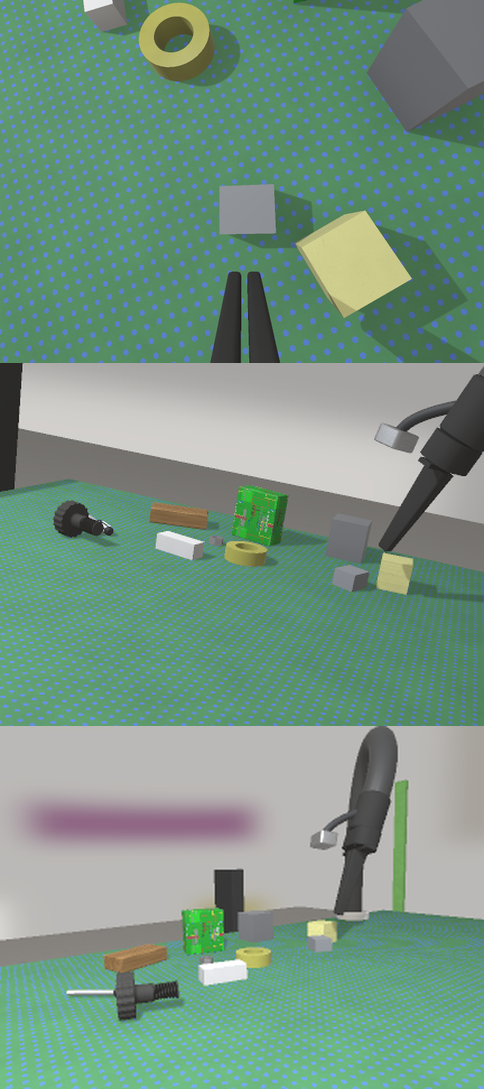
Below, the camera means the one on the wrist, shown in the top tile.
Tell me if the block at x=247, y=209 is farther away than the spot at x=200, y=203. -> no
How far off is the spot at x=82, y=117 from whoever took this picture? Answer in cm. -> 21
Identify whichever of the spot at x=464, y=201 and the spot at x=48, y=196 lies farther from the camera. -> spot at x=48, y=196
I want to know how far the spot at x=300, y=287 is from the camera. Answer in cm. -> 17
